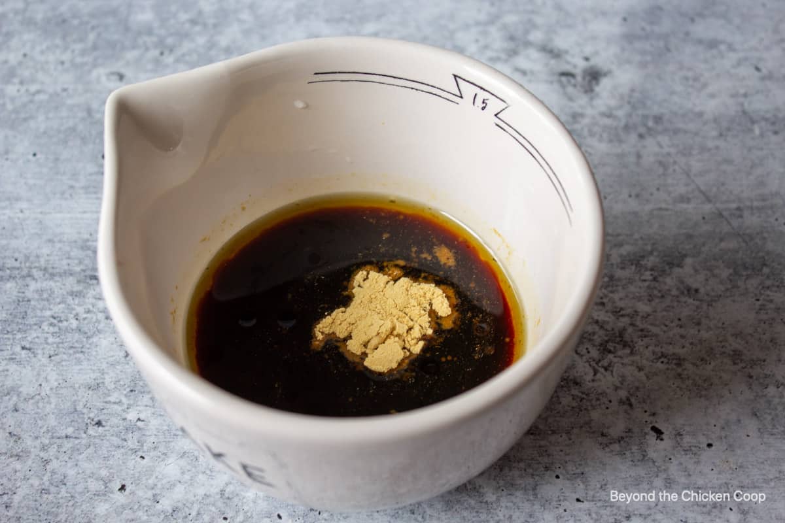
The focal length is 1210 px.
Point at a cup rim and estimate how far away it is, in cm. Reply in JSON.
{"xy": [348, 424], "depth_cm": 24.8}
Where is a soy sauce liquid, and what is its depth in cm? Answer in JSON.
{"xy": [316, 283], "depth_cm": 33.4}
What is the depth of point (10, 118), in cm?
39.7
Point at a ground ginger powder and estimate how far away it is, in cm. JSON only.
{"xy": [385, 318], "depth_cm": 32.2}
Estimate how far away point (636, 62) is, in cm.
41.0
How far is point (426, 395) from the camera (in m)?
0.31
